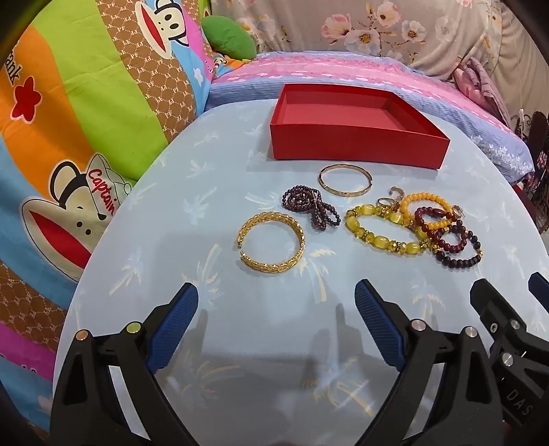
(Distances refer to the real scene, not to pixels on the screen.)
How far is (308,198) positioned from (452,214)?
0.169 meters

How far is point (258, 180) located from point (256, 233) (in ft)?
0.245

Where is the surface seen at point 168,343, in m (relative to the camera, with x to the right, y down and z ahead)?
(-0.047, 0.054, 0.074)

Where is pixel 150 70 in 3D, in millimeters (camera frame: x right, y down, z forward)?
(-238, -292, 273)

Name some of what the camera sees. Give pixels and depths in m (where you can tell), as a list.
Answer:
- dark purple bead strand [309,209]
- gold open cuff [271,243]: 0.180 m
- round table [240,326]: 0.134 m
- empty red box [357,148]: 0.229 m
- thin gold bangle [345,181]
- yellow chunky bead bracelet [381,230]

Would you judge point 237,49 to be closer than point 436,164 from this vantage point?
No

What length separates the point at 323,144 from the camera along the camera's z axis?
233mm

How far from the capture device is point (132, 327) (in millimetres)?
65

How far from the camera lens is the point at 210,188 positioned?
0.774 feet

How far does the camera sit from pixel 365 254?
0.163m

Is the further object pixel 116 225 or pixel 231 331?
pixel 116 225

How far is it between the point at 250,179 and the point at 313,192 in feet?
0.255

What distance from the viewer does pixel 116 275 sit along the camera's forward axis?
16.5 centimetres

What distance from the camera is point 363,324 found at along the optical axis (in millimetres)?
126

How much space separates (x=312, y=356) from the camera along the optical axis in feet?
0.380

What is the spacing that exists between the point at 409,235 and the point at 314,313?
0.116m

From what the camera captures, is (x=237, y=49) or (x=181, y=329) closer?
(x=181, y=329)

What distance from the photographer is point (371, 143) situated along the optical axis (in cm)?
22.1
